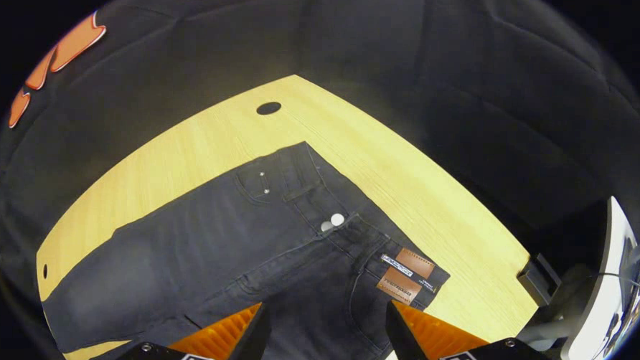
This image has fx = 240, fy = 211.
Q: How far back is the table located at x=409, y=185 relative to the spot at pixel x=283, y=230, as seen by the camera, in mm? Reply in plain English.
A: The table located at x=409, y=185 sits 51 millimeters further back.
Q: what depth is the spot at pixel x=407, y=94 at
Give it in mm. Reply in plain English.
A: Roughly 670 millimeters.
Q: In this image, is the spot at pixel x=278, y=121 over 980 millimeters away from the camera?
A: nope
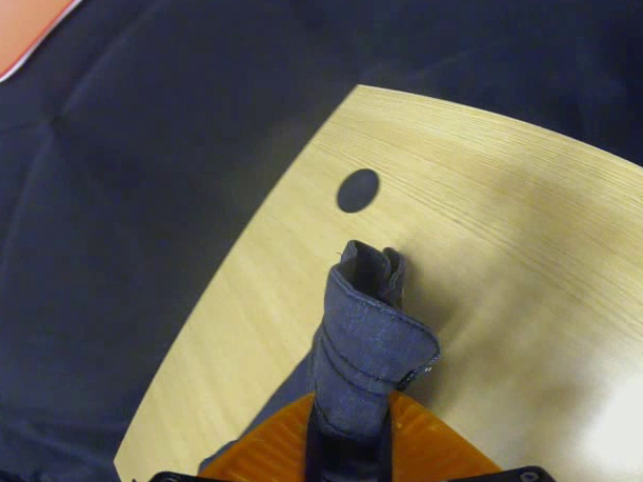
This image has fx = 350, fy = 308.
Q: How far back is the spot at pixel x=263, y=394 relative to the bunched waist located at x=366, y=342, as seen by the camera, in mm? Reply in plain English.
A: The spot at pixel x=263, y=394 sits 178 millimeters further back.
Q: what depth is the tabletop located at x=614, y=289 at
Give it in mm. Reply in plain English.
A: Roughly 147 millimeters.
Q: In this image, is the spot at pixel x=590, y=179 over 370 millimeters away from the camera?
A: nope
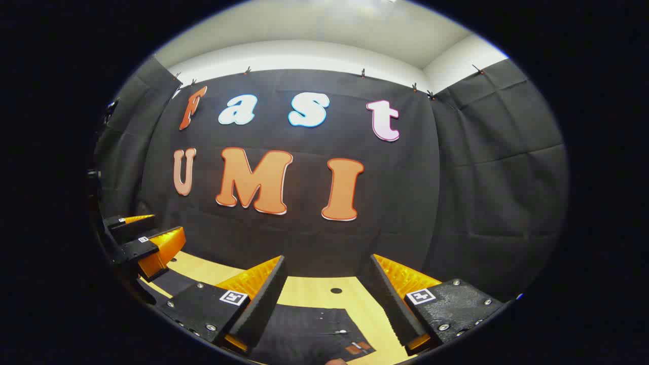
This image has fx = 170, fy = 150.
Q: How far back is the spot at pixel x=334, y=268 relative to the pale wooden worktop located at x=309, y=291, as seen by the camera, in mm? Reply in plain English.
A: The spot at pixel x=334, y=268 sits 152 millimeters further back.
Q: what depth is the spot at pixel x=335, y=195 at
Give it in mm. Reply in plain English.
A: Roughly 686 millimeters.
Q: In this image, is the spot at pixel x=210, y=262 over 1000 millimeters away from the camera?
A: nope
